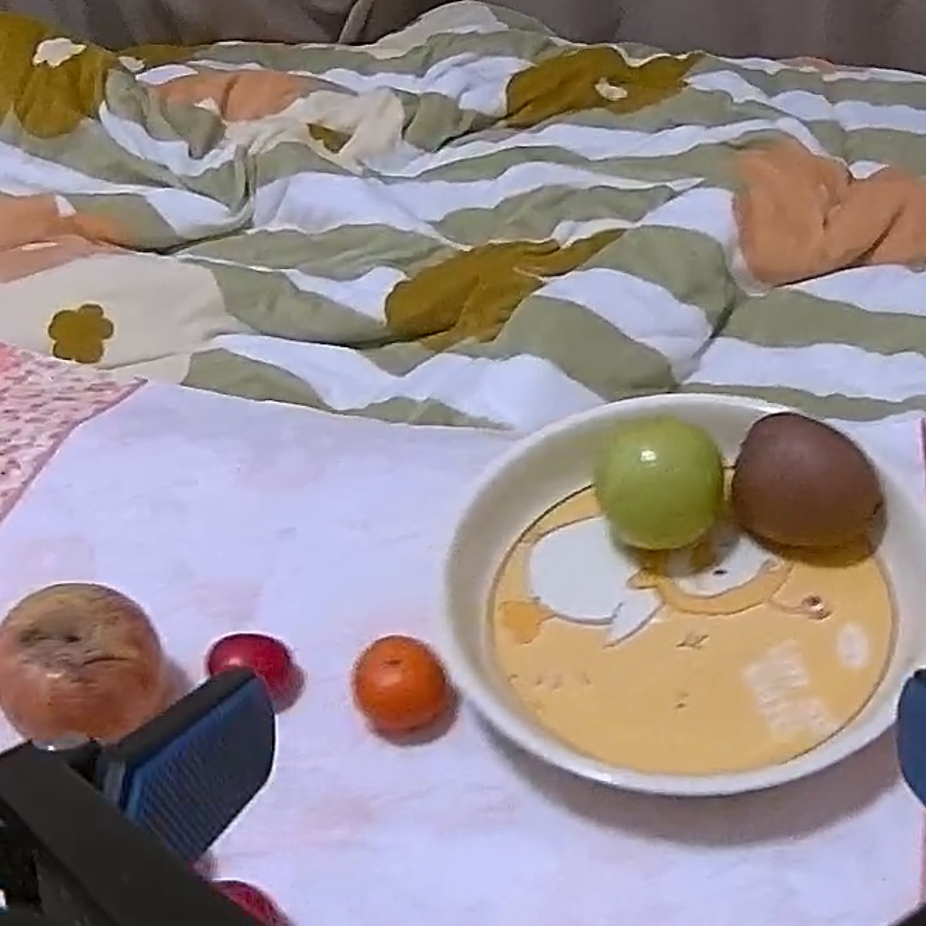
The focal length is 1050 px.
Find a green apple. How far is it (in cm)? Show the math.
Position in the image: (660, 481)
Edges: (659, 413), (659, 555)
Span in the image = 555 − 413 = 142 px
True span ≈ 5.8 cm
Distance from the camera = focal length × true span ÷ span in the image = 1050 × 5.8 ÷ 142 = 42.9 cm
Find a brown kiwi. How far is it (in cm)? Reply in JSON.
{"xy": [808, 481], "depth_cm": 41.3}
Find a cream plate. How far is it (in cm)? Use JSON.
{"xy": [916, 610], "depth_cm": 38.4}
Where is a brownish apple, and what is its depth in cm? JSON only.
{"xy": [76, 663], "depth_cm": 34.2}
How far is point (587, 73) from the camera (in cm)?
127.1
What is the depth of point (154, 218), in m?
1.057
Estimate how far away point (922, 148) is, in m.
1.104
